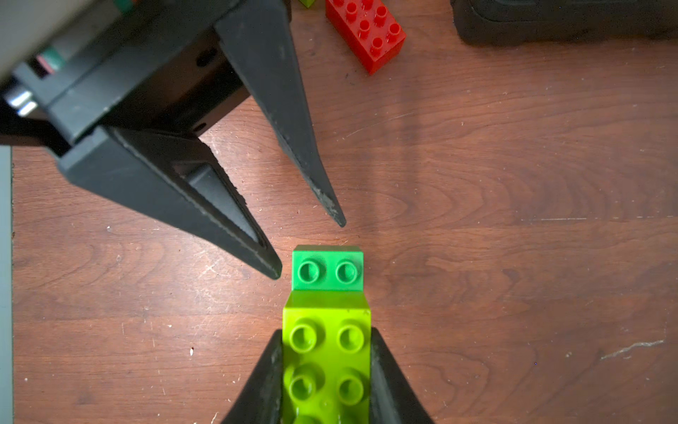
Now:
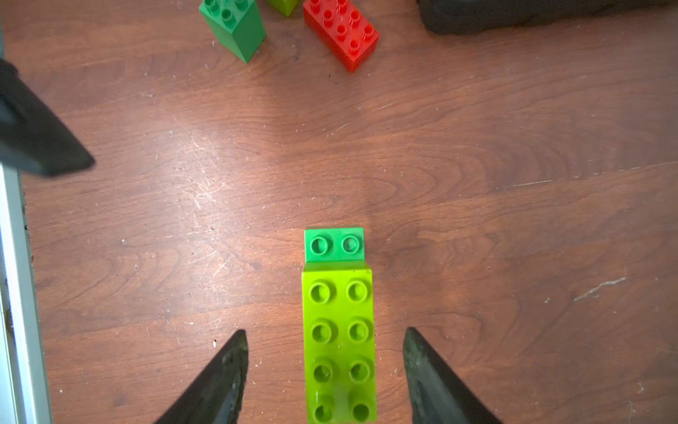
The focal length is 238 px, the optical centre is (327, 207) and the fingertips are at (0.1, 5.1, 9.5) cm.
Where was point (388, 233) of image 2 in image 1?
[394, 255]
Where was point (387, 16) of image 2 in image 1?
[416, 17]
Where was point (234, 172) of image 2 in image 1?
[233, 168]
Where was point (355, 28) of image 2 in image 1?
[380, 26]
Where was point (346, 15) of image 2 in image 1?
[371, 10]
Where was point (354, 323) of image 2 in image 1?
[345, 379]
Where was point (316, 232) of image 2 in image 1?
[307, 255]
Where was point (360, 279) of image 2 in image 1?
[355, 322]
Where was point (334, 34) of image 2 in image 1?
[356, 30]
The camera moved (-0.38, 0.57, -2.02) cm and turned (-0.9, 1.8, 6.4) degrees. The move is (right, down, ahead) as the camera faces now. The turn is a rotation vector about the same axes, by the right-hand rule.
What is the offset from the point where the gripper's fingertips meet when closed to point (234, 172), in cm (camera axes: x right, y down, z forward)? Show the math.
In image 1: (233, 168)
Lens distortion: small
With the camera's turn undone = (233, 168) rotated by (0.9, -1.8, -6.4) degrees = (220, 175)
Shift in x = 220 − 234 = -14 px
Pixels from centre = 220 − 327 = -107 px
Depth = (focal length × move right − pixels from centre × move ahead) / shift = (238 × (-0.38) − (-107) × (-2.02)) / (-14) = (-90.44 − 216.14) / (-14) = -306.58 / (-14) = 21.9 cm
Right of the camera ≈ -8.6 cm
Down from the camera ≈ -3.0 cm
From the fingertips = (right, down, depth) − fingertips = (-8.6, -3.0, 21.9) − (0.1, 5.1, 9.5) = (-8.7, -8.1, 12.4) cm
Would closing now pinch that exact spot? no
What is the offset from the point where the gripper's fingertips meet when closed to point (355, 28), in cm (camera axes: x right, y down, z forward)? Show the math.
In image 1: (380, 26)
Lens distortion: small, but non-square pixels can throw off triangulation
Depth by eye ≈ 20.5 cm
Right of the camera ≈ 2.5 cm
Down from the camera ≈ -14.4 cm
From the fingertips = (right, down, depth) − fingertips = (2.5, -14.4, 20.5) − (0.1, 5.1, 9.5) = (2.4, -19.5, 11.0) cm
Would closing now pinch that exact spot? no
